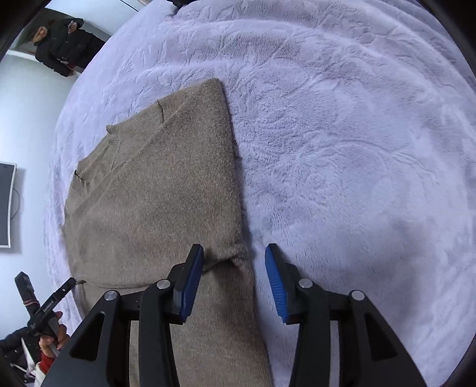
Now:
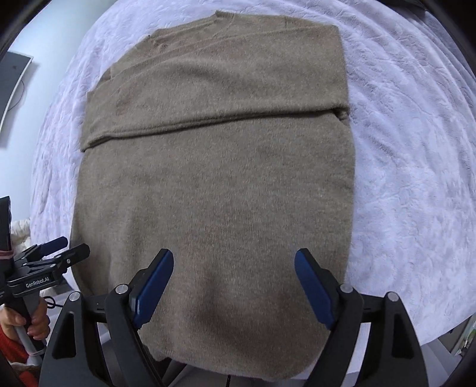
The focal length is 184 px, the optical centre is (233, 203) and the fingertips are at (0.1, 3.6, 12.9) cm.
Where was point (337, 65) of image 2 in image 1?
[214, 173]
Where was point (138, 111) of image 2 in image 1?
[92, 264]
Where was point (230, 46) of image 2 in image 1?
[119, 188]
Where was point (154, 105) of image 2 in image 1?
[98, 261]
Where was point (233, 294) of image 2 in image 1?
out of view
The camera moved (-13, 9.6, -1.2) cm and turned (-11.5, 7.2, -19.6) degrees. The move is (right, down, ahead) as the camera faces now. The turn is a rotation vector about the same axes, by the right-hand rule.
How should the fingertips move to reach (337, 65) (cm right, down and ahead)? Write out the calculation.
Same point in image 1: (214, 173)
Lens distortion: too large to triangulate
Depth by eye ~ 13.2 cm
Right of the camera ~ 11.1 cm
Down from the camera ~ -14.8 cm
From the fingertips = (right, down, depth) - fingertips = (11.1, -14.8, 13.2) - (0.1, 3.6, 12.9) = (11.0, -18.4, 0.3) cm
Between the fingers? no
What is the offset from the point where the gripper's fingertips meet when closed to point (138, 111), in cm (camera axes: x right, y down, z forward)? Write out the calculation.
Same point in image 1: (92, 264)
Lens distortion: too large to triangulate
Depth by eye ~ 20.2 cm
Right of the camera ~ -12.9 cm
Down from the camera ~ -12.5 cm
From the fingertips = (right, down, depth) - fingertips = (-12.9, -12.5, 20.2) - (0.1, 3.6, 12.9) = (-13.0, -16.1, 7.3) cm
Between the fingers? no
